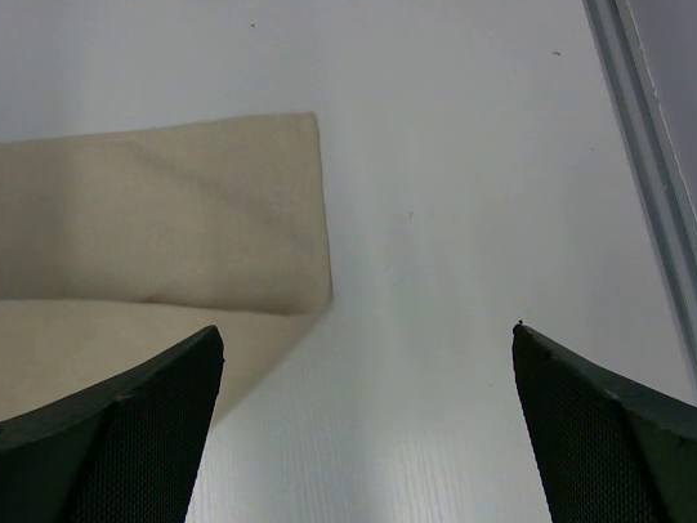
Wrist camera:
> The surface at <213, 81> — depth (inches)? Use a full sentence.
The surface at <213, 81> is at a depth of 16.5 in.
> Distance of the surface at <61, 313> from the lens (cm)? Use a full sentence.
The surface at <61, 313> is at a depth of 37.7 cm.
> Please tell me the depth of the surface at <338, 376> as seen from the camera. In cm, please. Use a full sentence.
The z-distance from the camera to the surface at <338, 376> is 35.9 cm.
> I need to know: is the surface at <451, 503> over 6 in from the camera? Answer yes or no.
Yes.
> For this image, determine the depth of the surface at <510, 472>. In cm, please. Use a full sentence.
The distance between the lens and the surface at <510, 472> is 34.0 cm.
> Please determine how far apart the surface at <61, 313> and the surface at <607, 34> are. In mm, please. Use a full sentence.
The estimated distance from the surface at <607, 34> to the surface at <61, 313> is 502 mm.
